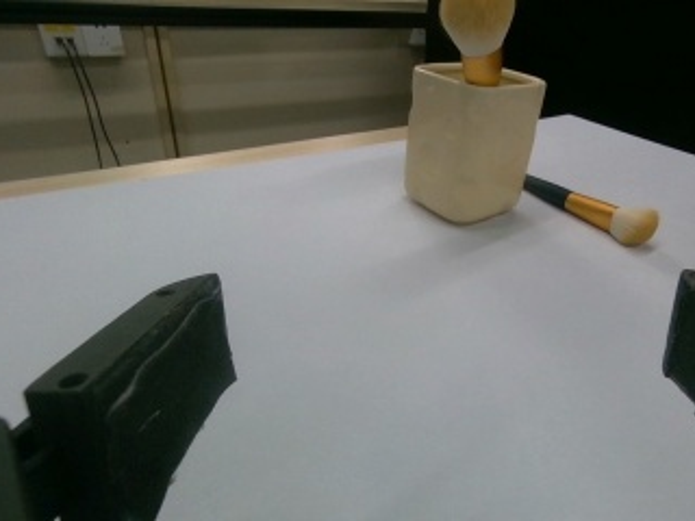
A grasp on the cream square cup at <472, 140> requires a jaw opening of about 9.7 cm.
